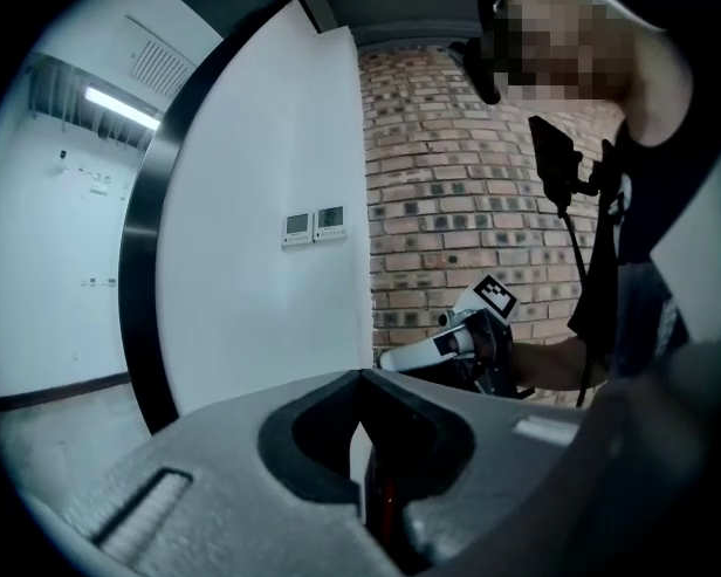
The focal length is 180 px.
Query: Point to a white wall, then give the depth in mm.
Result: column 258, row 318, 364 mm
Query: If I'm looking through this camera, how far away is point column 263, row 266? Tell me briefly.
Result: The z-distance from the camera to point column 263, row 266 is 388 mm.
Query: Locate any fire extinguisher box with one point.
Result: I can't find the fire extinguisher box in this picture.
